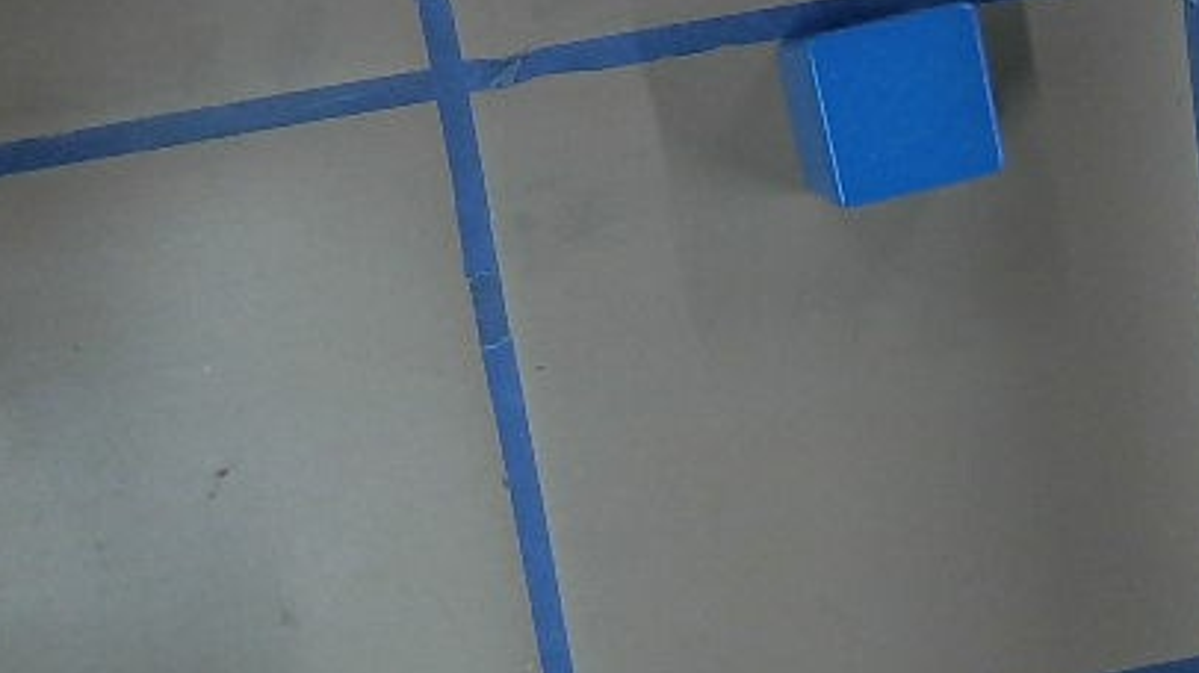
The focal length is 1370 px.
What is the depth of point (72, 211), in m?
0.42
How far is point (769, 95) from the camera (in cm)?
43.4
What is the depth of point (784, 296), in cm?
44.3
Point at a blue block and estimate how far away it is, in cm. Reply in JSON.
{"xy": [893, 95], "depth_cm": 38.7}
